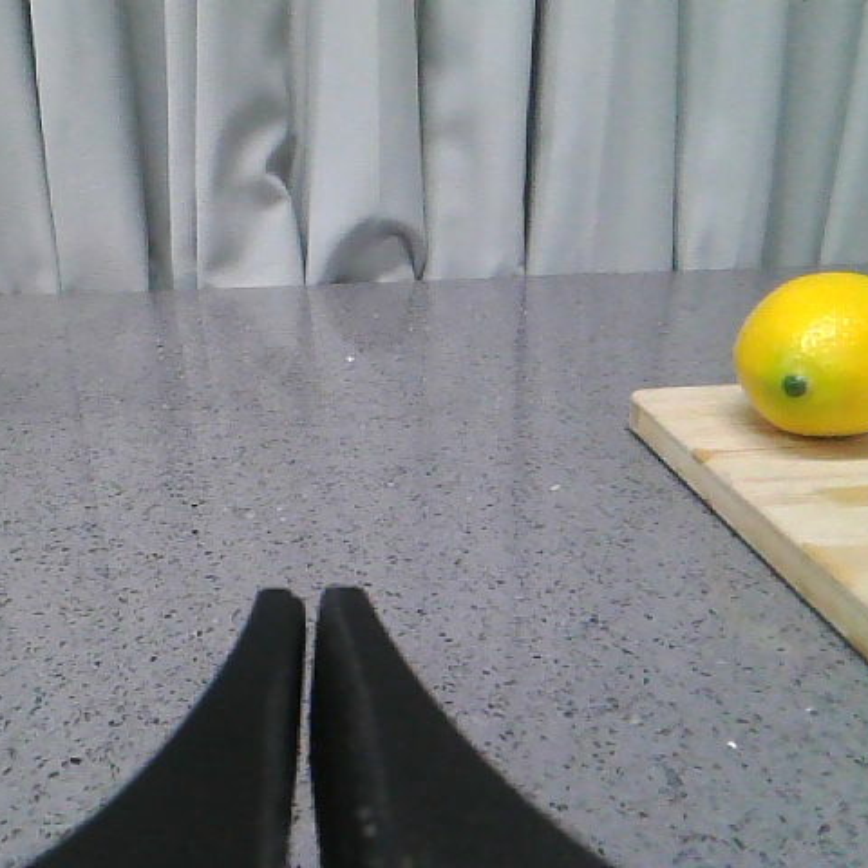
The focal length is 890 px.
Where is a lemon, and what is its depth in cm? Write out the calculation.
Position in the image: (811, 353)
Edges: (811, 275), (811, 434)
Size in the image = 434 - 275 = 159 px
True size: about 6.3 cm
Distance from the camera = focal length * true size / size in the image = 890 * 6.3 / 159 = 35.3 cm
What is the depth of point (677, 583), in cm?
29.8
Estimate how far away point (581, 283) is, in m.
0.705
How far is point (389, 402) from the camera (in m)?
0.474
